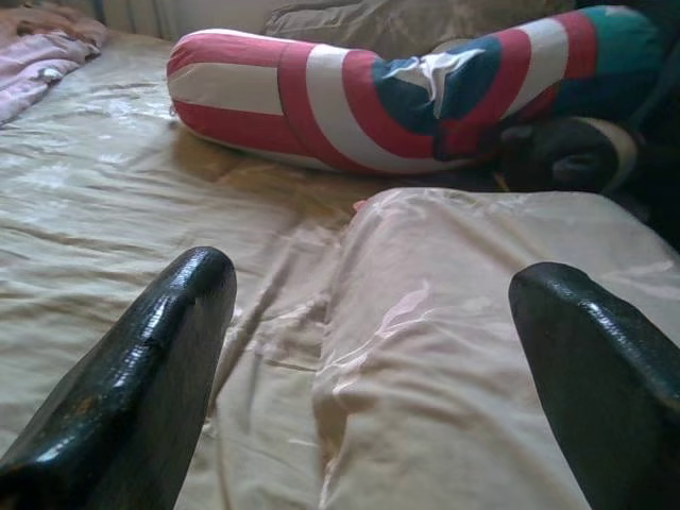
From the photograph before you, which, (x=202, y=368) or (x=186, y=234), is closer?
(x=202, y=368)

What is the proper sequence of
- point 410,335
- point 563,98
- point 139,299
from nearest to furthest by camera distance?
point 139,299, point 410,335, point 563,98

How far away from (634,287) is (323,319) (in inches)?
12.60

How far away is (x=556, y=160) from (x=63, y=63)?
1074 millimetres

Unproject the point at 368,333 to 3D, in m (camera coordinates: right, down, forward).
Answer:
(0.022, 0.069, 0.377)

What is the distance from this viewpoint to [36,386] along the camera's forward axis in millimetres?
376

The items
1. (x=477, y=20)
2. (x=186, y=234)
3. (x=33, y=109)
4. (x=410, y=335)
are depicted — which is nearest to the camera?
(x=410, y=335)

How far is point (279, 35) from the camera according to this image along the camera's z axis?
47.50 inches

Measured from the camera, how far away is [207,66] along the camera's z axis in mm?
719

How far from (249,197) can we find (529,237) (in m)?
0.43

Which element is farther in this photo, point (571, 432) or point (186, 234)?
point (186, 234)

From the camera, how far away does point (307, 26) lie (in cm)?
119.1

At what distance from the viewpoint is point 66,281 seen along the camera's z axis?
48.3 cm

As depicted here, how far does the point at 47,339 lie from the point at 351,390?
31.2 cm

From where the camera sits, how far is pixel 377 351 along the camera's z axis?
1.137 feet

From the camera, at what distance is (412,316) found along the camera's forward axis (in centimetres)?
37.3

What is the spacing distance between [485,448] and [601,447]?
22.2 centimetres

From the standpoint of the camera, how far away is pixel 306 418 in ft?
1.27

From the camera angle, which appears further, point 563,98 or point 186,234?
point 563,98

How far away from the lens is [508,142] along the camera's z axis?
2.185 feet

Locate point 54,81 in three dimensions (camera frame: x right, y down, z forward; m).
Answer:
(-0.636, -0.384, 0.931)

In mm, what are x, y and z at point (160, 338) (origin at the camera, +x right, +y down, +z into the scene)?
(-28, 13, 66)

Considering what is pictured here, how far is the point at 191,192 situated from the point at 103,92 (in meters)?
0.48
